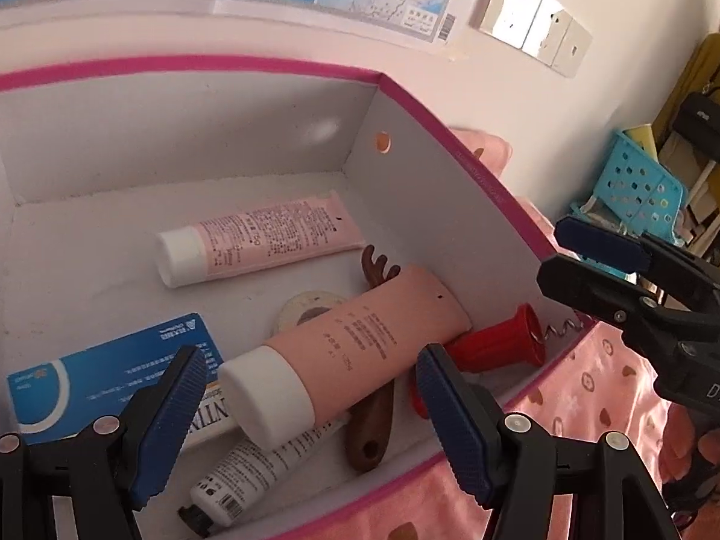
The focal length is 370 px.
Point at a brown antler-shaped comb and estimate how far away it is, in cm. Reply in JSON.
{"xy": [371, 426], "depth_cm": 18.1}
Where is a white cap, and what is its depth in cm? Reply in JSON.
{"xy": [264, 398], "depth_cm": 13.7}
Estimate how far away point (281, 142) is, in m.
0.286
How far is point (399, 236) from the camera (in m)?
0.289
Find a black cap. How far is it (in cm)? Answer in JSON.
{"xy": [196, 519], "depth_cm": 12.1}
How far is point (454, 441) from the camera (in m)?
0.080
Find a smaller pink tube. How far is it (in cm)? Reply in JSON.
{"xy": [255, 240], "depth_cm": 22.0}
